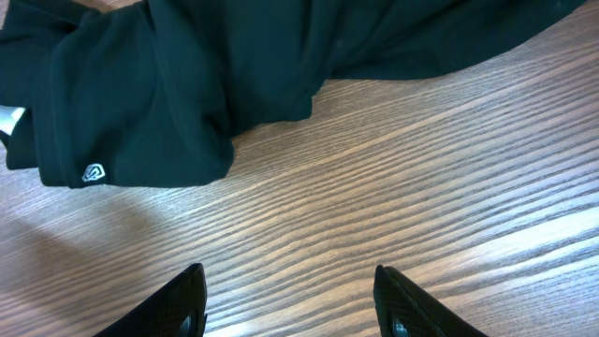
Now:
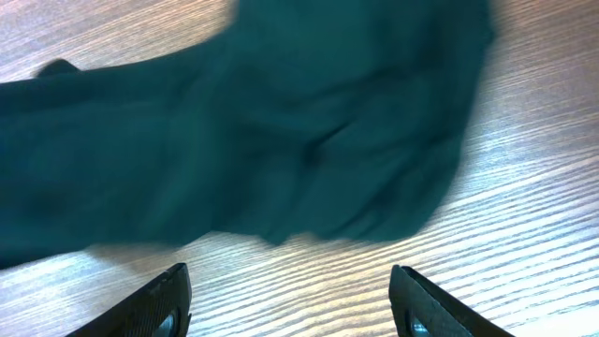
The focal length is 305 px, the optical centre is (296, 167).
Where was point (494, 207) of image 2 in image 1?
[487, 114]
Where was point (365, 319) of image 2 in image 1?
[352, 239]
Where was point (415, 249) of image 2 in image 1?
[402, 165]
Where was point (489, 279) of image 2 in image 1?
[479, 190]
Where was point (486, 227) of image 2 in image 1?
[477, 137]
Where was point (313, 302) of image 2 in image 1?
[297, 226]
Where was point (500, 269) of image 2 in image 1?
[491, 179]
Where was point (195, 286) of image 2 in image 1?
[176, 218]
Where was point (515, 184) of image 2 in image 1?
[511, 88]
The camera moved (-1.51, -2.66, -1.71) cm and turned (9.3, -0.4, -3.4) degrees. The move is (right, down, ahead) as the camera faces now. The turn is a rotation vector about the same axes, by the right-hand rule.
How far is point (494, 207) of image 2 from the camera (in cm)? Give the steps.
Same point in image 1: (487, 114)
Lens distortion: small
Corrected for the turn = (487, 114) rotated by (-9.3, 0.4, 3.4) degrees = (489, 175)
Shift in y = 175 - 207 = -32 px
Pixels from centre = 175 - 167 = 8 px
Depth = (focal length * move down - pixels from centre * move ahead) / shift = (305 * (-2.66) - 8 * (-1.71)) / (-32) = (-811.3 - (-13.68)) / (-32) = -797.62 / (-32) = 24.9 cm
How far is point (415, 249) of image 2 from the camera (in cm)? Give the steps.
Same point in image 1: (402, 165)
Lens distortion: small
Corrected for the turn = (402, 165) rotated by (-9.3, 0.4, 3.4) degrees = (404, 221)
Shift in y = 221 - 249 = -28 px
Pixels from centre = 221 - 167 = 54 px
Depth = (focal length * move down - pixels from centre * move ahead) / shift = (305 * (-2.66) - 54 * (-1.71)) / (-28) = (-811.3 - (-92.34)) / (-28) = -718.96 / (-28) = 25.7 cm
